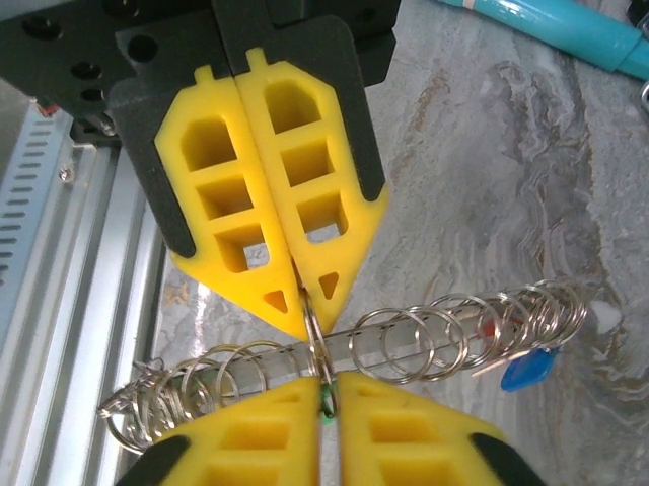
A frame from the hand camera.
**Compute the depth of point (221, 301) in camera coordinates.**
About 26.5 cm

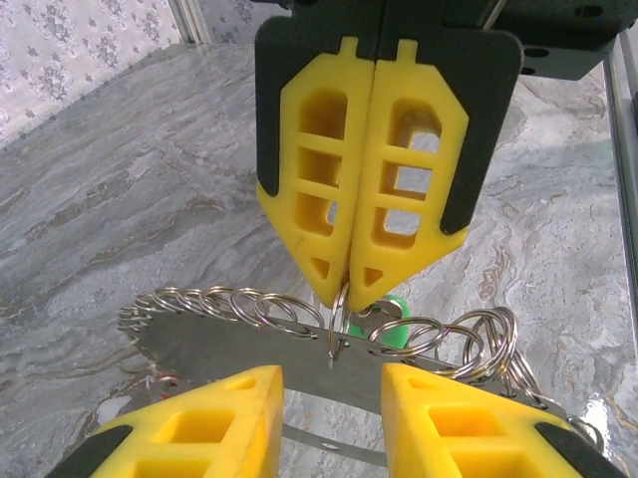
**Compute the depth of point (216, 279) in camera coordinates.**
About 31.3 cm

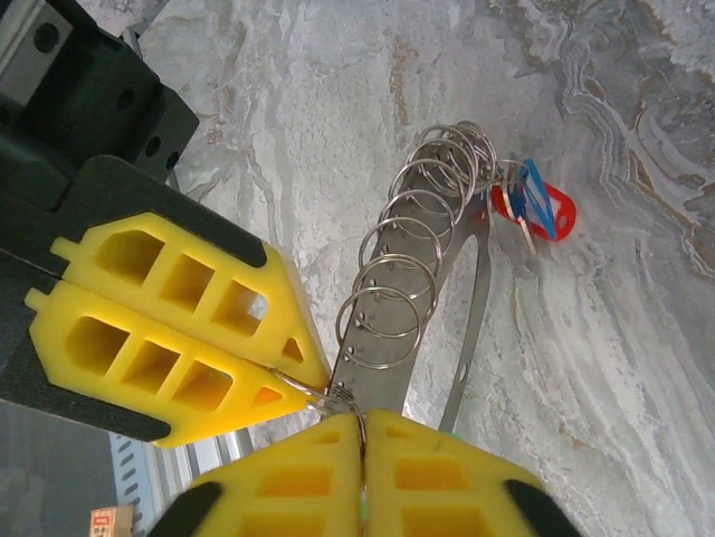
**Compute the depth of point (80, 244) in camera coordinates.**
About 8.3 cm

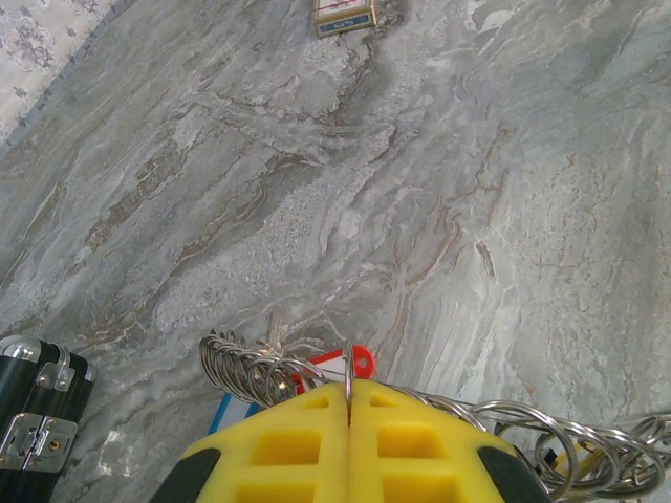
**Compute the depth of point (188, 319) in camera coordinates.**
About 27.8 cm

